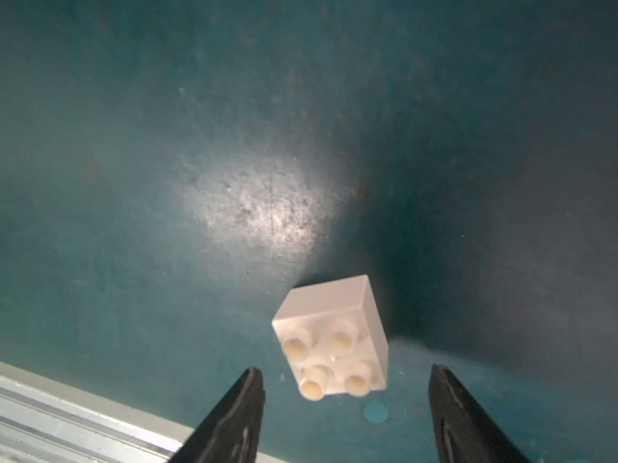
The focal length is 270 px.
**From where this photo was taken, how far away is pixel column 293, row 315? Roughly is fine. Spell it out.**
Four inches

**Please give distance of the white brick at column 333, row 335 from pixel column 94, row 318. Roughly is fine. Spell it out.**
Five inches

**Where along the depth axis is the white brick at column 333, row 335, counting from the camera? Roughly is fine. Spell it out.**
Three inches

